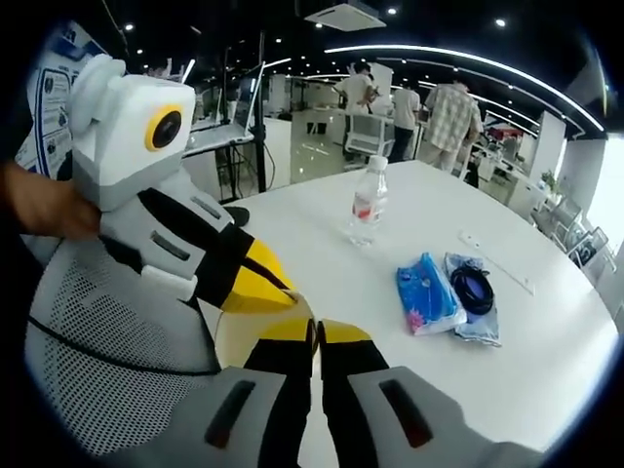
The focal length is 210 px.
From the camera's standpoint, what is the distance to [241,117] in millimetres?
610

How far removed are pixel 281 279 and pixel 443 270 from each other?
1.162 ft

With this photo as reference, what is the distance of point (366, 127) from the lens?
2.263 meters

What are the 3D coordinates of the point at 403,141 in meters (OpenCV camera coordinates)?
(1.335, -1.340, 2.723)

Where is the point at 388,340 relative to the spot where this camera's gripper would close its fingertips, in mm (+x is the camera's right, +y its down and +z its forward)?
(90, 97, 115)

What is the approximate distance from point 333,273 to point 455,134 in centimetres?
202.9

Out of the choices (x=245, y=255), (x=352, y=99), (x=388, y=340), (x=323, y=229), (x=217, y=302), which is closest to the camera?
(x=217, y=302)

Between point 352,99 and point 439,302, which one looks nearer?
point 439,302

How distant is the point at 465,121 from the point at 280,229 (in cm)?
208.5

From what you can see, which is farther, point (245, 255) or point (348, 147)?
point (348, 147)

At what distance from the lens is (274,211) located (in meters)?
0.488

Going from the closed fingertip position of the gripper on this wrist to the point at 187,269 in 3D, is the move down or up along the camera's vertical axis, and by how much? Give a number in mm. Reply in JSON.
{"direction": "up", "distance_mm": 35}

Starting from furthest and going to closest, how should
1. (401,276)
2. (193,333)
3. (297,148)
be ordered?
(297,148) > (401,276) > (193,333)

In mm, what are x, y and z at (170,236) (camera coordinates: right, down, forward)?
(-78, 3, 92)

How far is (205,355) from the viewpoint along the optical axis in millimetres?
198

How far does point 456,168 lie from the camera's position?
1.902m

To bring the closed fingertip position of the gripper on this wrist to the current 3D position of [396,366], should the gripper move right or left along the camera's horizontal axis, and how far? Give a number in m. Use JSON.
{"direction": "right", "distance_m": 0.094}

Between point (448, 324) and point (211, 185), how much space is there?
6.318ft

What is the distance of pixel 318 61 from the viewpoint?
455.6 centimetres

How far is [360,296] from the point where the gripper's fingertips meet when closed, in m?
0.193

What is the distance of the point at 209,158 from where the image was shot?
5.077 ft

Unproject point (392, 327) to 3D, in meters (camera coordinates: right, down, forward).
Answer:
(0.112, 0.140, 0.261)

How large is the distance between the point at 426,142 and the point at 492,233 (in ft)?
5.730

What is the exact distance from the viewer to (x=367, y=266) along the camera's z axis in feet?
1.180

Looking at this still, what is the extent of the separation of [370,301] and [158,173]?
30.8 cm

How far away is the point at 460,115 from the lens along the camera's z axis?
1370mm

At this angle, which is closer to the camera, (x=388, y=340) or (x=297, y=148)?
(x=388, y=340)
